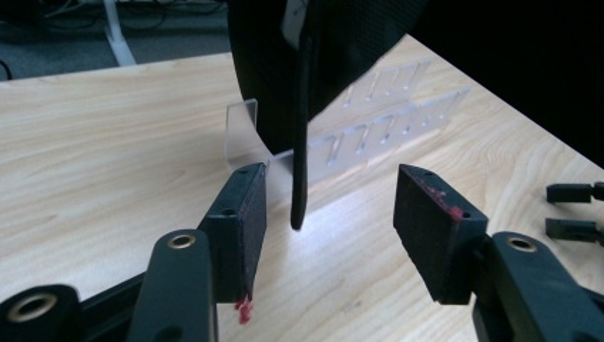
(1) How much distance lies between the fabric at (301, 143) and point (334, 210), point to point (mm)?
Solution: ~160 mm.
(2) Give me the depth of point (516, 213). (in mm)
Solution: ~350 mm.
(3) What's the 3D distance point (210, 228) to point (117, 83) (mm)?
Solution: ~337 mm.
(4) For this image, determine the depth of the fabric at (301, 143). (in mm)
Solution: ~145 mm.
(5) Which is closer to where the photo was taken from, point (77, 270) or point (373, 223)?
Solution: Point (77, 270).
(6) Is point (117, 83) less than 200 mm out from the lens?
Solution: No.
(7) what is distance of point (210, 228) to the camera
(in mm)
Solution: ~75 mm.
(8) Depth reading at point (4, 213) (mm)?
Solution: ~223 mm.
